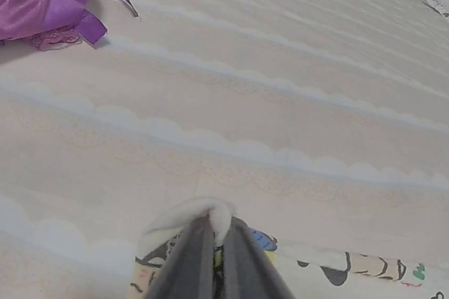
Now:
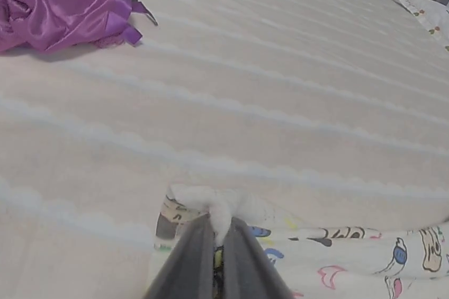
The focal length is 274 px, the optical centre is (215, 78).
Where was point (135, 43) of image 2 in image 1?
[97, 42]
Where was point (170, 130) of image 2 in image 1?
[138, 213]
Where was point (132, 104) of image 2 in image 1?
[71, 155]
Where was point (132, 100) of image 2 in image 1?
[72, 147]
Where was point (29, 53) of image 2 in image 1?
out of view
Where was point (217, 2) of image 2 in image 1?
out of view
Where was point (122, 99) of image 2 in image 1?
[55, 145]
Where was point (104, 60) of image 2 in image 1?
[40, 70]
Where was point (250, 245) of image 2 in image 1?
on the gripper
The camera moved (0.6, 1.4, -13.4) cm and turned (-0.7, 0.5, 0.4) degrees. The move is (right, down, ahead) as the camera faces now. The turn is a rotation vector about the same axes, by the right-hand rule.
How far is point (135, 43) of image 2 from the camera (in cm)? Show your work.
Match in image 1: (97, 42)
Lens distortion: too large to triangulate
Depth by eye ≈ 34.2 cm
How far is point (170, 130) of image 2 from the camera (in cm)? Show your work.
Match in image 1: (138, 213)
Lens distortion: too large to triangulate
Depth by eye ≈ 25.5 cm
